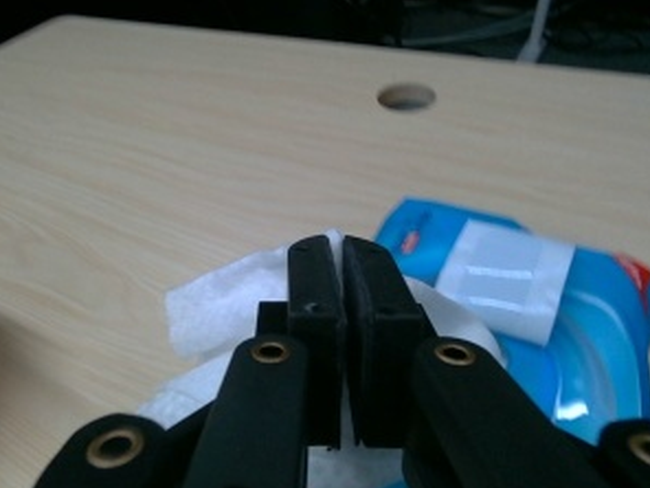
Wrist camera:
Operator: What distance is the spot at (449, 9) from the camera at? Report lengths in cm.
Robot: 212.6 cm
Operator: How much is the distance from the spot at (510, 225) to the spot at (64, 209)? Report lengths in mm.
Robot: 308 mm
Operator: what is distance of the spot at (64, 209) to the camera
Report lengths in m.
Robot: 0.345 m
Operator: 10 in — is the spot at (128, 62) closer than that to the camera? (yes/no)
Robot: no
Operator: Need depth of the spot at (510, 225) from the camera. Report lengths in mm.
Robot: 201 mm
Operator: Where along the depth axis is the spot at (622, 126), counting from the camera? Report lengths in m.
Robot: 0.360 m
